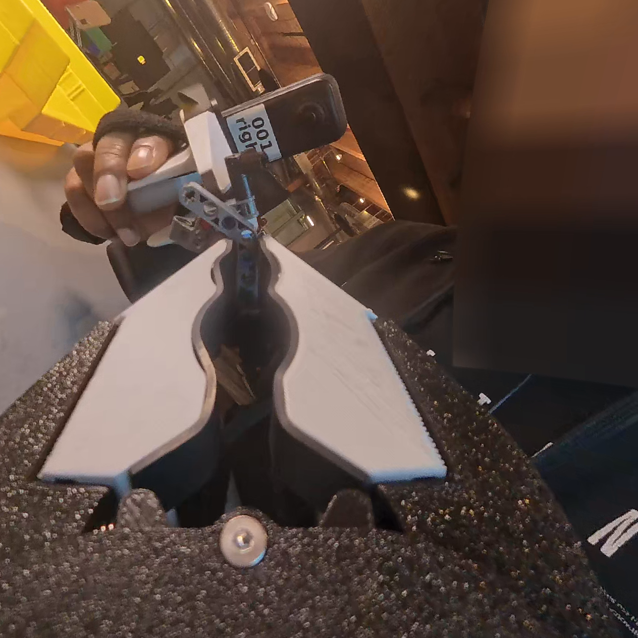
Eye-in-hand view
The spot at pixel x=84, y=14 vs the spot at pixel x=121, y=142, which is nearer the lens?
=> the spot at pixel x=121, y=142
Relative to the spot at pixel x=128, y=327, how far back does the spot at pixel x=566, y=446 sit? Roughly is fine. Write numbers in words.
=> seventeen centimetres
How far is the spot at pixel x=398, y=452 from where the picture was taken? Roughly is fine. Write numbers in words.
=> seven centimetres
